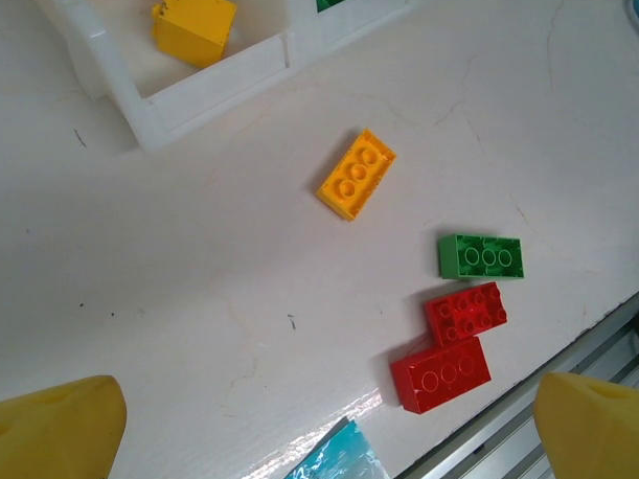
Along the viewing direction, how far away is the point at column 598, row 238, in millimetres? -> 388 mm
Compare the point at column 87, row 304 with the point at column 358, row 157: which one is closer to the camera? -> The point at column 87, row 304
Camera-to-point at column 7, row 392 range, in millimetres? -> 201 mm
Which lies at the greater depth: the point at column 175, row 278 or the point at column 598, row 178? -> The point at column 598, row 178
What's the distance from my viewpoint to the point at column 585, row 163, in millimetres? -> 402 mm
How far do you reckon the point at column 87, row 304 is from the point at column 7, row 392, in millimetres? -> 53 mm
